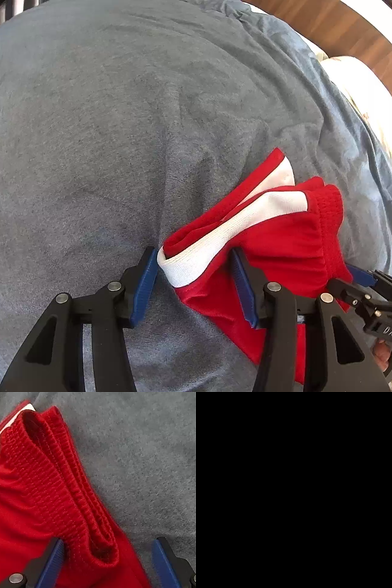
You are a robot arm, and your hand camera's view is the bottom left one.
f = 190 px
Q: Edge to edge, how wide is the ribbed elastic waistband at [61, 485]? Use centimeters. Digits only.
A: 4.0
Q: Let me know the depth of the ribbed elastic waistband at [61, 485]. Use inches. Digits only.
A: 4.5
